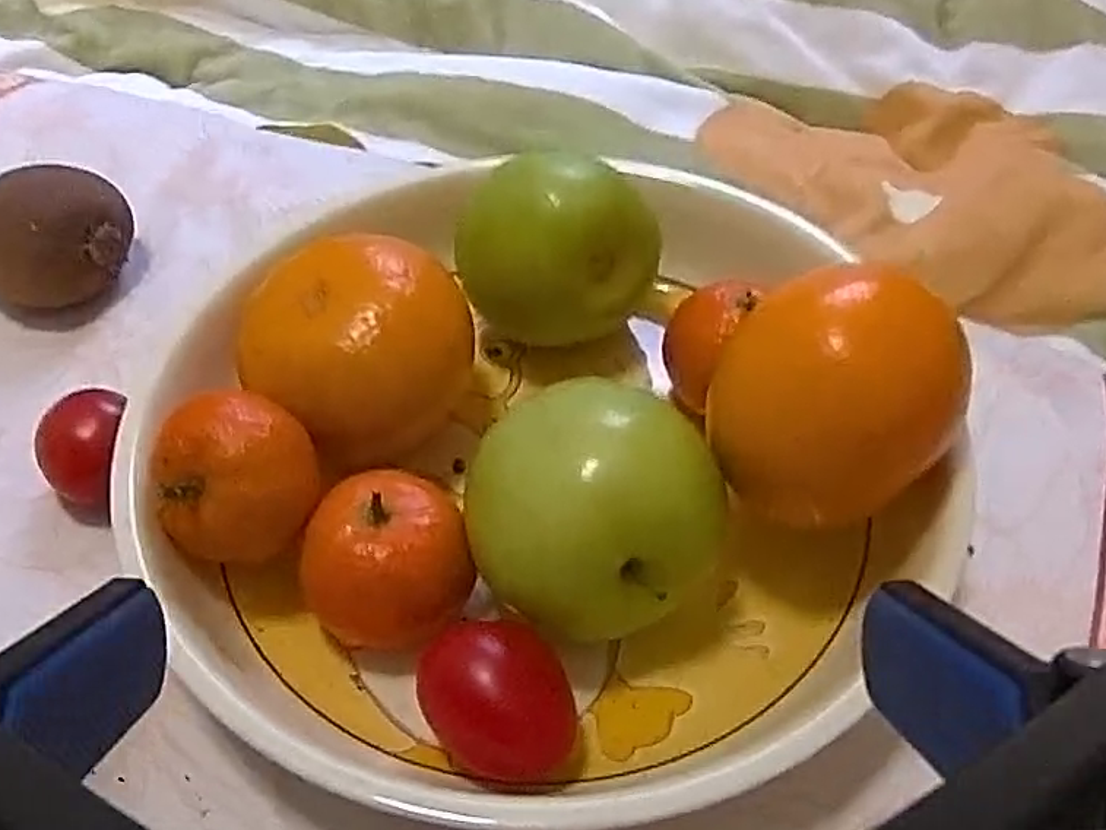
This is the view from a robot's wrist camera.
<question>If air were blown at the brown kiwi @ (47, 234) from the outside inward toward the photo's middle, which way would the brown kiwi @ (47, 234) be pushed, left or right?
A. left
B. right</question>
<answer>B</answer>
<question>Switching sharp focus from the glossy red tomato @ (493, 688) to the brown kiwi @ (47, 234), should the focus distance move nearer or farther?
A. farther
B. nearer</question>
<answer>A</answer>
<question>If an ultrasonic sensor beside the lens pinged both, which echo would return first: the glossy red tomato @ (493, 688) or the brown kiwi @ (47, 234)?
A. the brown kiwi
B. the glossy red tomato</question>
<answer>B</answer>
<question>In a horizontally flipped copy of this photo, is the brown kiwi @ (47, 234) to the right or left of the big green apple @ (590, 491)?
A. right
B. left</question>
<answer>A</answer>
